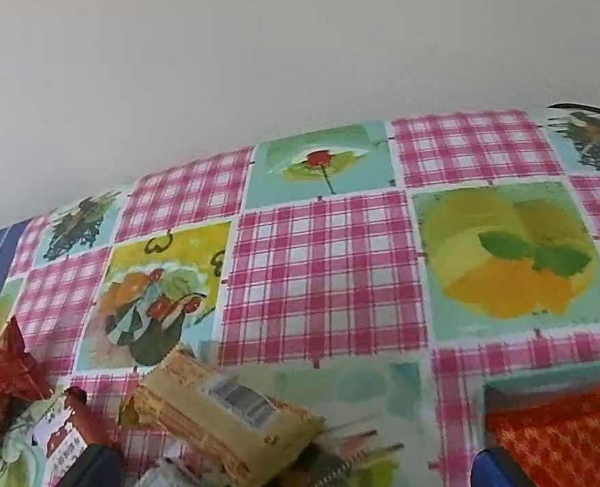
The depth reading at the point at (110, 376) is 25.4 cm.
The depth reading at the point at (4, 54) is 33.1 cm.
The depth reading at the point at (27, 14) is 30.3 cm.
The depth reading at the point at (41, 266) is 36.7 cm.
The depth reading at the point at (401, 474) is 16.9 cm.
